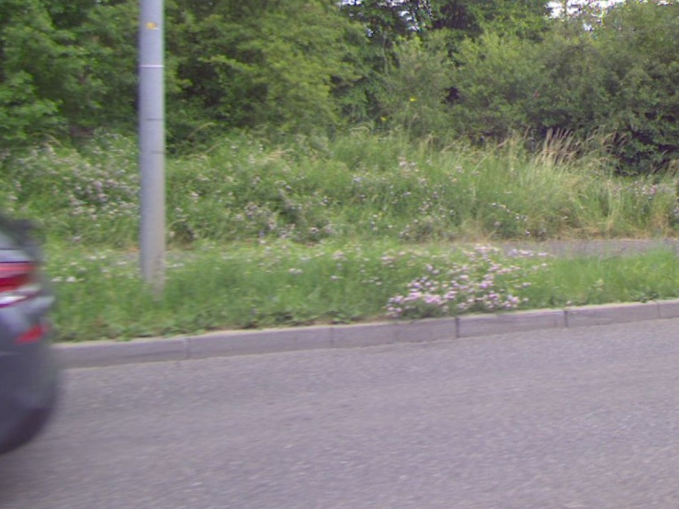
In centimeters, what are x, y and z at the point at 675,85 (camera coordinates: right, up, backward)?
(607, 291, -1471)

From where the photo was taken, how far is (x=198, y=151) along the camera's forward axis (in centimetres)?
1243

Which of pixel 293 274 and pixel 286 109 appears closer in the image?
pixel 293 274

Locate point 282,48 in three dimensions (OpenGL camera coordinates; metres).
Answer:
(-0.82, 2.90, -12.83)

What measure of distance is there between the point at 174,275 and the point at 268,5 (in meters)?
10.8

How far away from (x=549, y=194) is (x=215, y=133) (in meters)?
5.14

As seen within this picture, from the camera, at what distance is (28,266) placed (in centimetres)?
353

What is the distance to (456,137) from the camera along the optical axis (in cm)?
1573

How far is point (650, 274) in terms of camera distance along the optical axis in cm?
806

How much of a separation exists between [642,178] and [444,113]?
3.76m

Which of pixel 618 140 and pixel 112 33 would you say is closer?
pixel 112 33

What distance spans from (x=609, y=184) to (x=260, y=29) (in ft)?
20.4

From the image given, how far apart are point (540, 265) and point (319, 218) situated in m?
4.26

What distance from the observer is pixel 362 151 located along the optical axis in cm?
1360

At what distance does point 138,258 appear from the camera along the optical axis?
147 inches

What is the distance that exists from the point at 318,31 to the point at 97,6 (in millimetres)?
4525

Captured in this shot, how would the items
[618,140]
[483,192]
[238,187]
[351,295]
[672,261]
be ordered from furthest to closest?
[618,140], [483,192], [238,187], [672,261], [351,295]

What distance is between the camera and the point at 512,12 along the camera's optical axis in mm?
27692

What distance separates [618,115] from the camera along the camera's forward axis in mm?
14783

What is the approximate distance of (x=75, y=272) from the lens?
11.7 feet

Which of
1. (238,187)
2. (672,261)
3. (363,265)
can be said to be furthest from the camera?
(238,187)

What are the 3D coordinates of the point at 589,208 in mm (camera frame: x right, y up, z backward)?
(4034, 681, -13564)

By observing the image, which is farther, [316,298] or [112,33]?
[112,33]
